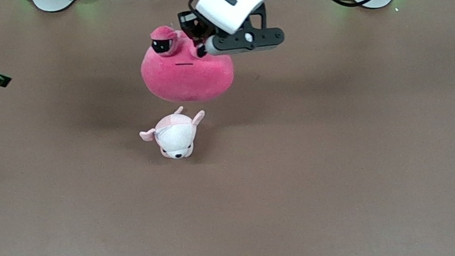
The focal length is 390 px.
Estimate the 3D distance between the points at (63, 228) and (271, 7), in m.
0.92
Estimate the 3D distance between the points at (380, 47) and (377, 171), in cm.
40.4
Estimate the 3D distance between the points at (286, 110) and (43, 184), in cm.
72.3
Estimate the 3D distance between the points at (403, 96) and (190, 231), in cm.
73.9
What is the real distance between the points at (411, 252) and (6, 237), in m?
1.06
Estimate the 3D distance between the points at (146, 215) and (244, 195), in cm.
27.1
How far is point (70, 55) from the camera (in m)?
1.24
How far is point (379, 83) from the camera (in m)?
1.18
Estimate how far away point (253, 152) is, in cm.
110.7
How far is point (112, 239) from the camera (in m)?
1.03
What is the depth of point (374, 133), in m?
1.12
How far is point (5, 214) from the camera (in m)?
1.06
